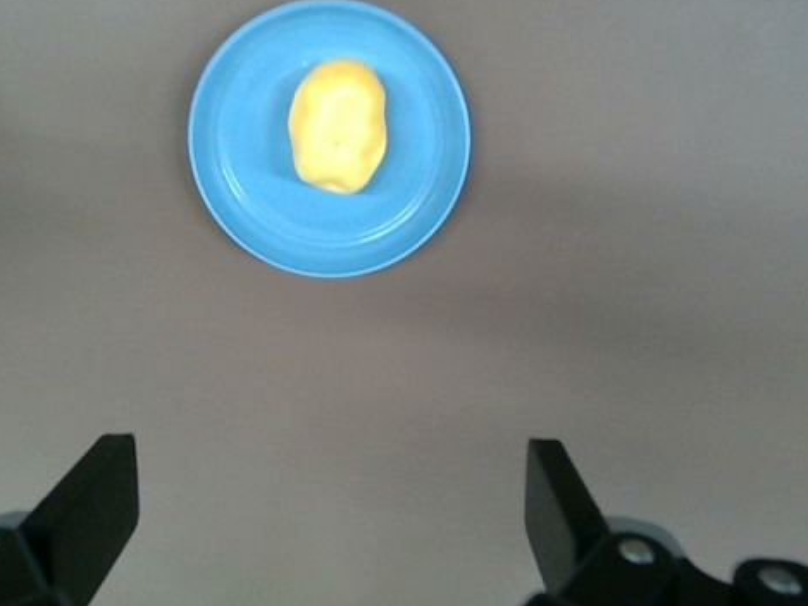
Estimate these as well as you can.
How far must I translate sideways so my jaws align with the plate at pixel [240, 171]? Give it in centimeters. Answer in a sentence.
Answer: It's 9.0 cm left.
Still short of the plate at pixel [240, 171] after the jaws advance 80 cm straight ahead? (yes/no)
Answer: No
Quick sanity check: is the potato at pixel [338, 126] closer than 40 cm to the end effector tips? (yes/no)
Answer: Yes
